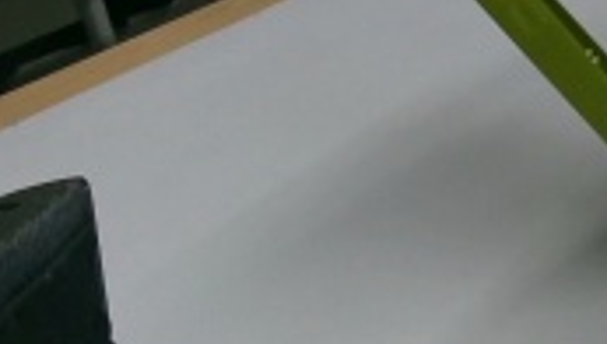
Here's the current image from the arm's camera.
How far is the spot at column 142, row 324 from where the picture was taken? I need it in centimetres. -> 30.3
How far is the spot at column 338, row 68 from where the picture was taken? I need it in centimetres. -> 48.9
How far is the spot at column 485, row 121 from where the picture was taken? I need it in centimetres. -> 40.5
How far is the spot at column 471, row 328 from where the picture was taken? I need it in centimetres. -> 27.2
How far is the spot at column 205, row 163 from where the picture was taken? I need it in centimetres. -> 40.8
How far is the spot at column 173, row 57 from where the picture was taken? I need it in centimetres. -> 54.1
